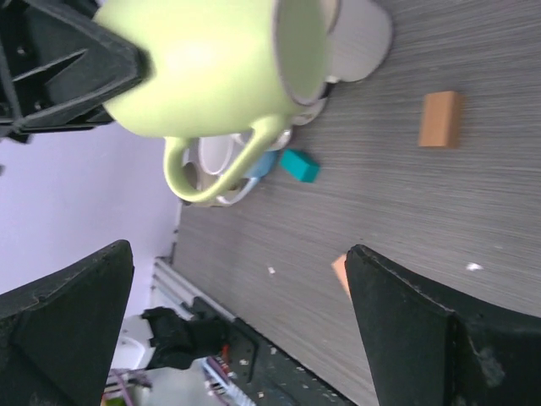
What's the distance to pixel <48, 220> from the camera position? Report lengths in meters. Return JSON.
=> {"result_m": 0.697}
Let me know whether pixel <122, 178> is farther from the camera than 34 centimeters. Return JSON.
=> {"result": true}
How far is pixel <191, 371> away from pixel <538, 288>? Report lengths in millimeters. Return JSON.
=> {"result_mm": 601}
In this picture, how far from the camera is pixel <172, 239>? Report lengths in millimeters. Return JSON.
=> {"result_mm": 883}
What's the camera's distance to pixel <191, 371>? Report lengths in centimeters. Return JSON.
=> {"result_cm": 69.9}
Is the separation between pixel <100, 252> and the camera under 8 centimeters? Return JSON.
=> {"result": false}
